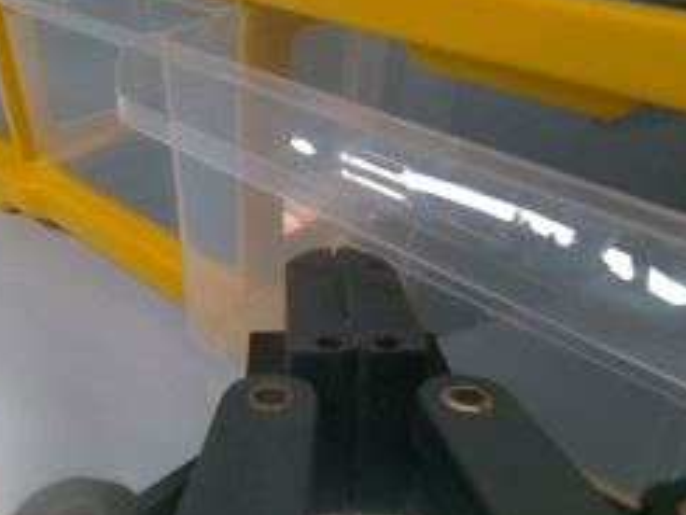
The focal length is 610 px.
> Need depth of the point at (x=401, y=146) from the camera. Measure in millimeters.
~77 mm
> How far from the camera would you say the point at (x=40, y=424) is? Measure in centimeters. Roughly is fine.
~16 cm
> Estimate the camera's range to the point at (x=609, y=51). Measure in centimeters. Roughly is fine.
~9 cm
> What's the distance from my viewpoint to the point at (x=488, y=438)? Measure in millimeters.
~66 mm
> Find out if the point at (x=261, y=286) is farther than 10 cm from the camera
yes
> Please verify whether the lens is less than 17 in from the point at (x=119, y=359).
yes
